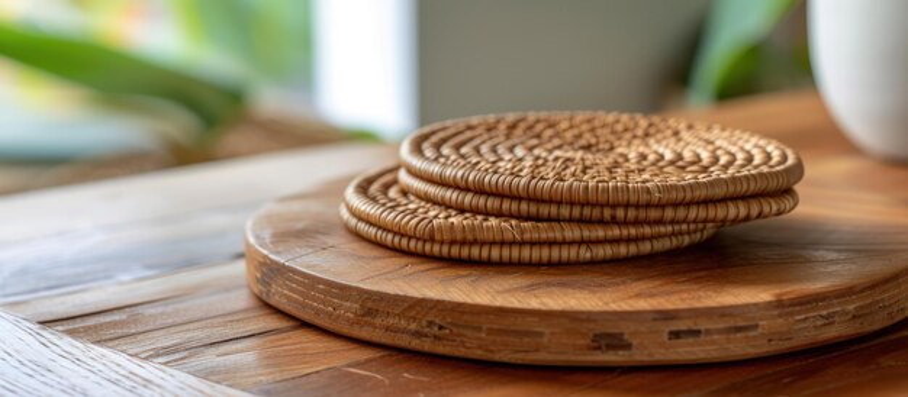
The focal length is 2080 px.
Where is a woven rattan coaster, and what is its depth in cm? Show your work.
Position in the image: (601, 158)
Endpoints: (401, 152), (801, 167)
Apparent size = √((801 - 401)² + (167 - 152)²) = 400 px
Physical size ≈ 11.2 cm
Distance from the camera = focal length · physical size / apparent size = 2080 · 11.2 / 400 = 58.2 cm
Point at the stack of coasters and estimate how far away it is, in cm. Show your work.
Position in the image: (567, 186)
Endpoints: (345, 199), (802, 173)
Apparent size = √((802 - 345)² + (199 - 173)²) = 458 px
Physical size ≈ 12.3 cm
Distance from the camera = focal length · physical size / apparent size = 2080 · 12.3 / 458 = 55.9 cm
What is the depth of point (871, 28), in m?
0.700
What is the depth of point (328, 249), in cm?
56.3
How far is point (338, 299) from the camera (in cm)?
53.4
